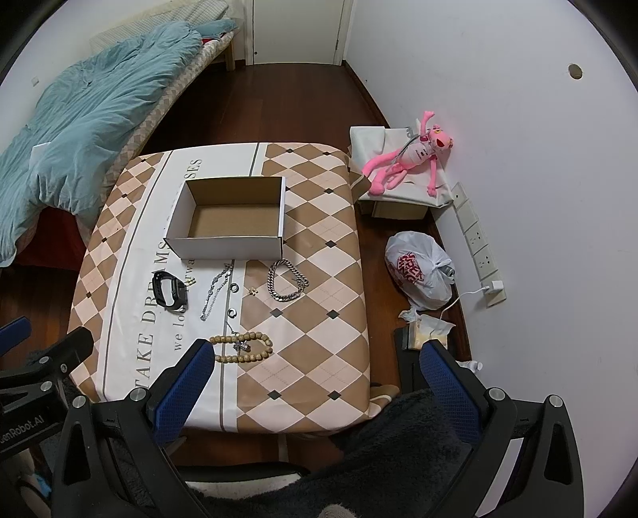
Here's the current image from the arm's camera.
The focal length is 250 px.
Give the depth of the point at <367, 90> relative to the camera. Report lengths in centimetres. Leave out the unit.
142.8
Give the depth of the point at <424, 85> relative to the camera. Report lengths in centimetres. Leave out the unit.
77.7
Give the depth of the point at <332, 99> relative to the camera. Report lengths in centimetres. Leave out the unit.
144.8
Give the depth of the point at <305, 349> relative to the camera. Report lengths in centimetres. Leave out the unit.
33.9
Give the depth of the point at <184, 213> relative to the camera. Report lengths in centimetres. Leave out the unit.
37.2
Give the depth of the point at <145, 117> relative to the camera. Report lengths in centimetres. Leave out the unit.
55.1
